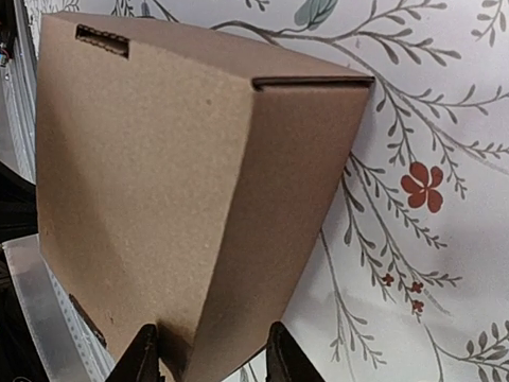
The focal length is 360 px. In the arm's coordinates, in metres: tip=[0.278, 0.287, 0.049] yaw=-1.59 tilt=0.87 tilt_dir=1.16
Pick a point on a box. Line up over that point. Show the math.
Box: at (193, 144)
Where the gripper would land: (212, 339)
Error right in the image ≈ 0.010 m (as if seen from straight overhead; perspective puts the point's pixel left of the landing spot)
Error up in the image ≈ 0.057 m
Image right, in the arm's axes = (cos(yaw), sin(yaw)) = (cos(-1.59), sin(-1.59)) = (-0.019, -1.000)
Image up, in the arm's axes = (-sin(yaw), cos(yaw)) = (1.000, -0.019)
Move = error right × image right + error up × image up = 0.010 × (-0.019, -1.000) + 0.057 × (1.000, -0.019) = (0.057, -0.011) m
Target = tip + move = (0.278, 0.287) + (0.057, -0.011) = (0.335, 0.276) m
Distance to move = √(0.057² + (-0.011)²) = 0.058 m
Lined up before the move (within 0.02 m)? 0.058 ≥ 0.02, so no
